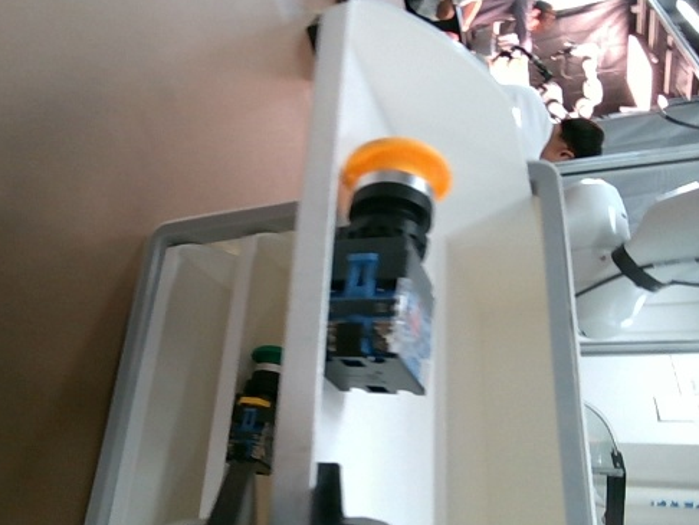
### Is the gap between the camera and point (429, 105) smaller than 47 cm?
Yes

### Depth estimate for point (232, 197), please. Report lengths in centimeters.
54

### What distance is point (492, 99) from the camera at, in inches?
11

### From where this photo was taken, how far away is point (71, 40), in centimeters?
36

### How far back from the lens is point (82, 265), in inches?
14

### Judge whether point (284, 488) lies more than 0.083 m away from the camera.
Yes

